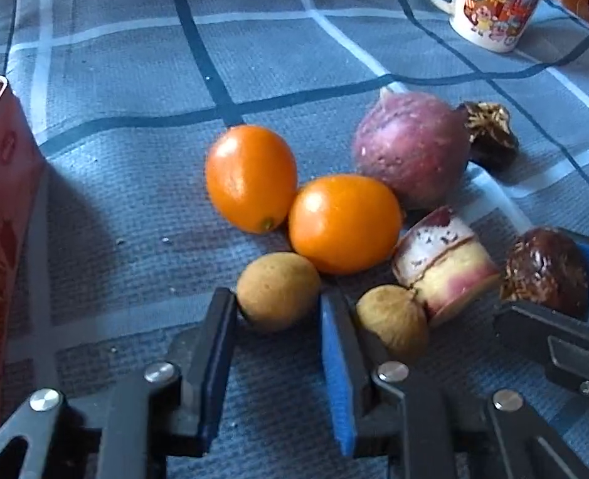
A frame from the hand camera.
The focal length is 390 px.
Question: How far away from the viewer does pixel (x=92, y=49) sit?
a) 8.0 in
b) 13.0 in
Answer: a

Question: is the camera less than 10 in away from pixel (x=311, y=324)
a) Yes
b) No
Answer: a

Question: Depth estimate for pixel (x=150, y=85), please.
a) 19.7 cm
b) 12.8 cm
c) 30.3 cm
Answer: a

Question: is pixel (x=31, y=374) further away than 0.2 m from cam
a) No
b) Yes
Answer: a

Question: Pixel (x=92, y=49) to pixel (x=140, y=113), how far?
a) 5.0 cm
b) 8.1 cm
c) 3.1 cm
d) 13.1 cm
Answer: b

